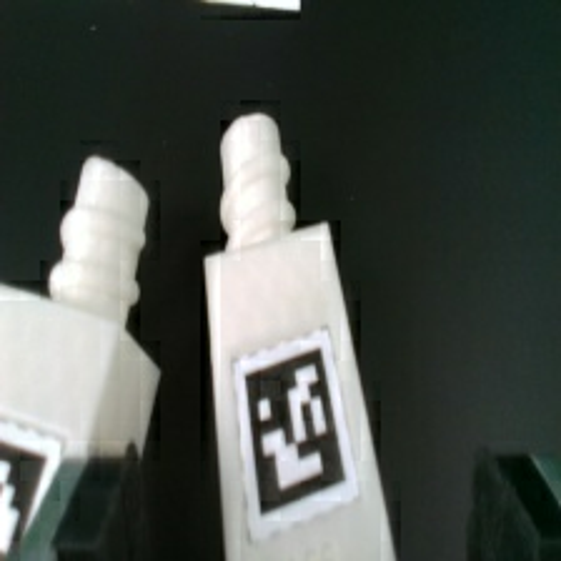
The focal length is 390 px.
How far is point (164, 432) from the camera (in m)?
0.127
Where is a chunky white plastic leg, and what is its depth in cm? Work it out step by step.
Location: (301, 477)
Edge pixels: (213, 348), (348, 335)
Size in the image = sqrt((348 - 213)^2 + (348 - 335)^2) = 136 px
Actual size: about 3.4 cm
Distance = focal length * actual size / size in the image = 390 * 3.4 / 136 = 9.8 cm
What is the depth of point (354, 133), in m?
0.172
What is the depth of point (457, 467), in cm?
12.7
